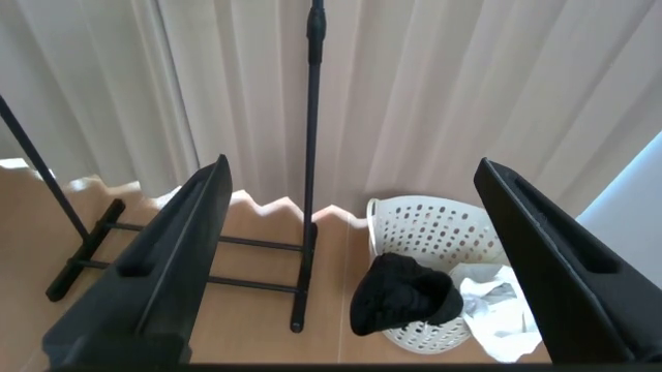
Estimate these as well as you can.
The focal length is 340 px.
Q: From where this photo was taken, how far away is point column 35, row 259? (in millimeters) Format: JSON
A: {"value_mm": 1122}
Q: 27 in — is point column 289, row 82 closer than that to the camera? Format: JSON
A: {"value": false}
